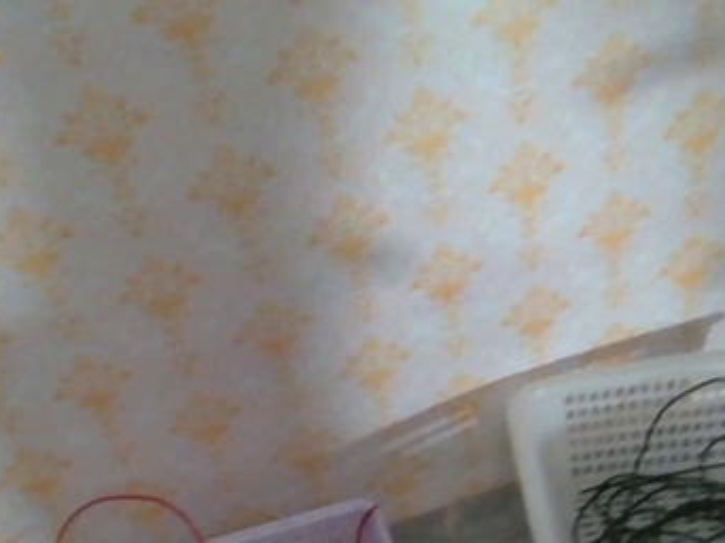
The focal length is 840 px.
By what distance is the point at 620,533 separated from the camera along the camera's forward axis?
0.669 meters

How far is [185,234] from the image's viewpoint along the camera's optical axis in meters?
0.581

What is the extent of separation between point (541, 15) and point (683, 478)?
395 mm

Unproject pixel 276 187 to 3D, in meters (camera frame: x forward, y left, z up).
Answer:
(0.586, 0.061, 0.058)

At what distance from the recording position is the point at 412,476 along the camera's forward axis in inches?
29.36

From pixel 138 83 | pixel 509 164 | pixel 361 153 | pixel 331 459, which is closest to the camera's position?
pixel 138 83

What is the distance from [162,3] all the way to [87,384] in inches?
11.02

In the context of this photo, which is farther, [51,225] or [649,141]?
[649,141]

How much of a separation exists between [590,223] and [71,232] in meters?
0.396

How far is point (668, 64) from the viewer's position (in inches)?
24.91

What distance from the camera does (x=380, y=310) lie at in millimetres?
657

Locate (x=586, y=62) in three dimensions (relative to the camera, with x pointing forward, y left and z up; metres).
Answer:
(0.613, -0.156, 0.146)

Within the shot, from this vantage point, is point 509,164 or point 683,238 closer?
point 509,164

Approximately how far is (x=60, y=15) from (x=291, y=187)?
0.185 meters

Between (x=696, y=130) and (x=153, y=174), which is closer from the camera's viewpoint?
(x=153, y=174)

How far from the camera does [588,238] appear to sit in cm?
68.4

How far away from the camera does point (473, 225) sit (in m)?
0.647

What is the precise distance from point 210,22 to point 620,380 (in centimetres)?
43.1

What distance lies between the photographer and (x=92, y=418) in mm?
625

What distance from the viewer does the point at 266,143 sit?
0.569 m

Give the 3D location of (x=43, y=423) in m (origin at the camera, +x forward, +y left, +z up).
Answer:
(0.614, 0.244, -0.115)

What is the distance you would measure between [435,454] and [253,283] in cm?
24.8

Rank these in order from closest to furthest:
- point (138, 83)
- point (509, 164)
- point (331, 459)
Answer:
point (138, 83) → point (509, 164) → point (331, 459)
